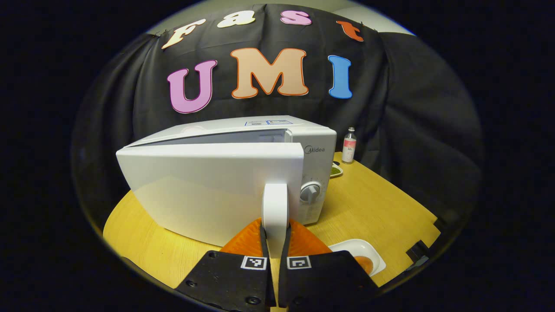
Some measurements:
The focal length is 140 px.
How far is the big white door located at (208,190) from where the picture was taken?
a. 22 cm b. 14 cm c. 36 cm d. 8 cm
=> b
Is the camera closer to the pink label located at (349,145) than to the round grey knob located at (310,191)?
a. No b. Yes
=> a
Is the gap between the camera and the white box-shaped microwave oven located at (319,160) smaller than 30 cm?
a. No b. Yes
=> b
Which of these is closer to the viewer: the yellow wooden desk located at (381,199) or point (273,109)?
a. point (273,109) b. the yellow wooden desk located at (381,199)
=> b
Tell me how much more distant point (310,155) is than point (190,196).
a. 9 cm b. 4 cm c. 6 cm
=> c
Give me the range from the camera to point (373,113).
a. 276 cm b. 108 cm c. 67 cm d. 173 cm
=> c
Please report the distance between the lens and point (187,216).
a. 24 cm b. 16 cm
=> b
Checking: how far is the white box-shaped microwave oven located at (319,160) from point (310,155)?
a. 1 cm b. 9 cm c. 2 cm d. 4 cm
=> c
